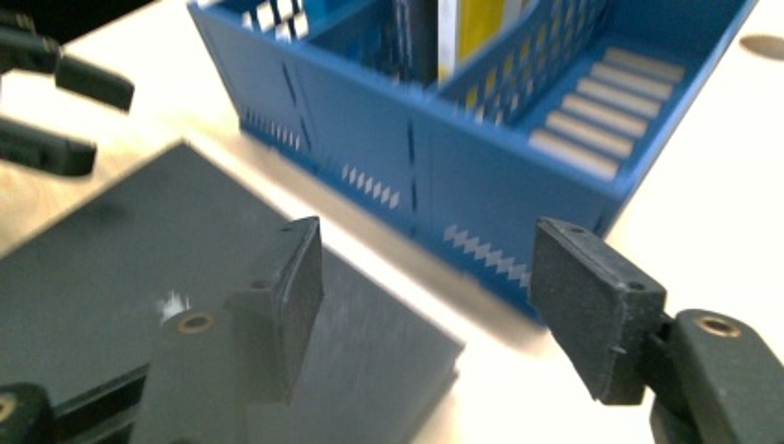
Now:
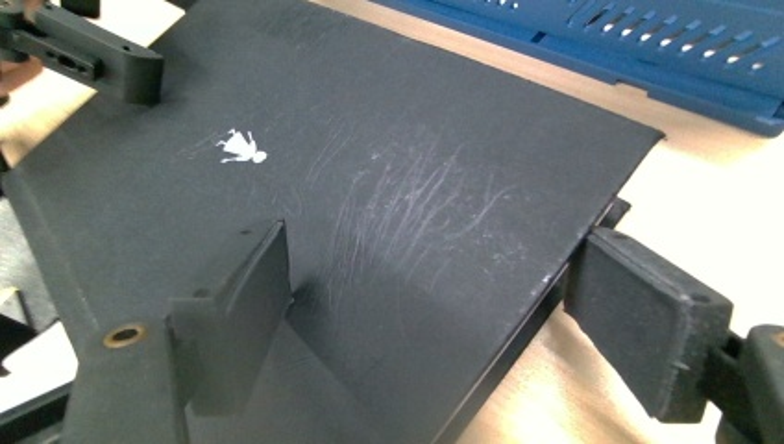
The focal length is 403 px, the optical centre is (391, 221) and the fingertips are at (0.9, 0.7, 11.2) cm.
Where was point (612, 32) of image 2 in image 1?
[457, 248]
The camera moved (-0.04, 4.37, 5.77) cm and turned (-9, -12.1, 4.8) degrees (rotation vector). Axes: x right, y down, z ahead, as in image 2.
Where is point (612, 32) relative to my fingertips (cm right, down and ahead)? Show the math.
Match in image 1: (457, 248)
Lens distortion: small
Corrected for the turn = (457, 248) rotated by (9, 12.1, -4.8) degrees = (549, 174)
Parallax in y = 174 - 32 = 142 px
Pixels from centre = 174 - 221 = -47 px
Depth = (focal length * move down - pixels from centre * move ahead) / parallax = (403 * 4.37 - (-47) * 5.77) / 142 = (1761.11 - (-271.19)) / 142 = 2032.3 / 142 = 14.3 cm
Right of the camera = (x - centre x) * depth / focal length = (612 - 391) * 14.3 / 403 = 7.8 cm
Down from the camera = (y - centre y) * depth / focal length = (32 - 221) * 14.3 / 403 = -6.7 cm
Offset = (right, down, depth) - fingertips = (7.8, -6.7, 14.3) - (0.9, 0.7, 11.2) = (6.9, -7.4, 3.1) cm
Would closing now pinch that exact spot? no
